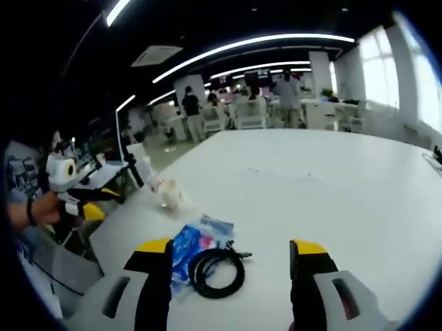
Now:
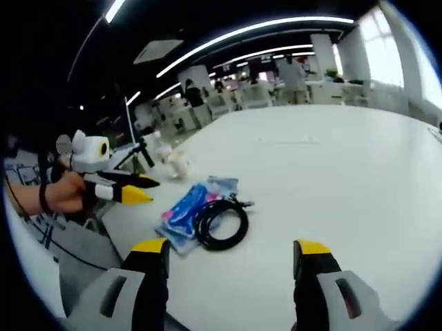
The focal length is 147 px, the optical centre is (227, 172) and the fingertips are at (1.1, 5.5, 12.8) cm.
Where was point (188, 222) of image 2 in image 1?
[183, 267]
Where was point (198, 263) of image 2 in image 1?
[195, 308]
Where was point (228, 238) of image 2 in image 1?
[225, 287]
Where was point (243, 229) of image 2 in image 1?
[240, 279]
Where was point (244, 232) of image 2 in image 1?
[240, 282]
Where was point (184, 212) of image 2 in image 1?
[178, 259]
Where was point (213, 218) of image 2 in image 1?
[208, 266]
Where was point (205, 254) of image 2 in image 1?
[201, 300]
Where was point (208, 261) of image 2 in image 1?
[205, 307]
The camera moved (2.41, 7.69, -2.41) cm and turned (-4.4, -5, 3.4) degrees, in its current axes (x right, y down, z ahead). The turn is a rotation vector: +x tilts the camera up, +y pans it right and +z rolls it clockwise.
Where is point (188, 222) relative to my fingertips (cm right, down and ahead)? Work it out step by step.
Match in image 1: (183, 267)
Lens distortion: too large to triangulate
Depth by eye ≈ 28.7 cm
Right of the camera ≈ -8.1 cm
Down from the camera ≈ 10.5 cm
Offset = (right, down, depth) − fingertips = (-8.1, 10.5, 28.7) − (1.1, 5.5, 12.8) = (-9.2, 5.0, 15.9) cm
If I closed now, would that point be between the fingertips? no
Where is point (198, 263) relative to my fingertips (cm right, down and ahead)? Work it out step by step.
Match in image 1: (195, 308)
Lens distortion: too large to triangulate
Depth by eye ≈ 22.5 cm
Right of the camera ≈ -5.3 cm
Down from the camera ≈ 16.4 cm
Offset = (right, down, depth) − fingertips = (-5.3, 16.4, 22.5) − (1.1, 5.5, 12.8) = (-6.4, 10.9, 9.7) cm
If I closed now, would that point be between the fingertips? no
